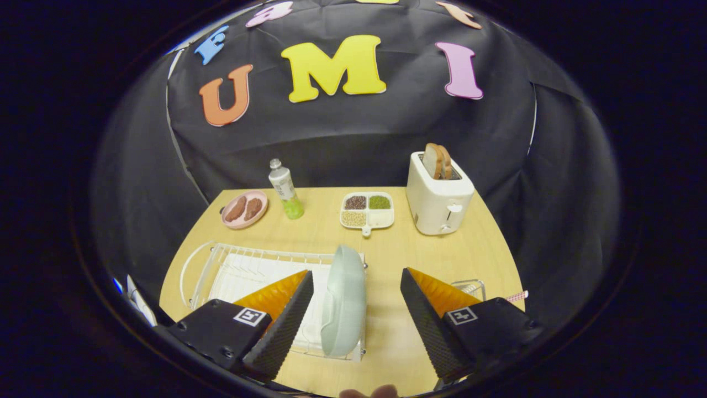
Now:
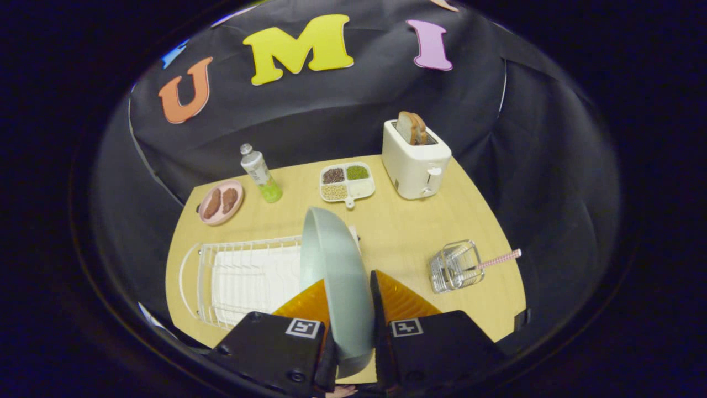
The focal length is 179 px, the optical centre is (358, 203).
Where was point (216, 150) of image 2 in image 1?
[249, 159]
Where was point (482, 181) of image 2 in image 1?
[507, 219]
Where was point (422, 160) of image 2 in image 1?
[444, 196]
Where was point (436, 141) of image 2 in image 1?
[460, 177]
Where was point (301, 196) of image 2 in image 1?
[321, 218]
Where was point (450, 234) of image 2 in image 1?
[463, 273]
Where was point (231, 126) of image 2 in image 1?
[266, 139]
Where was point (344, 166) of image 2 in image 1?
[368, 194]
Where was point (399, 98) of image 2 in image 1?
[429, 128]
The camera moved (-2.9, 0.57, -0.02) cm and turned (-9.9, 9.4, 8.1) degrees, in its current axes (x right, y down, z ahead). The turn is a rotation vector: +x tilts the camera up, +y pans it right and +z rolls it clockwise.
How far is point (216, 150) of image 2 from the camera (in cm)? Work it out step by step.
Same point in image 1: (249, 159)
Lens distortion: too large to triangulate
Depth by eye ≈ 54.0 cm
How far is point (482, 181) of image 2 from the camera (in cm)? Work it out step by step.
Same point in image 1: (507, 219)
Lens distortion: too large to triangulate
Depth by eye ≈ 88.2 cm
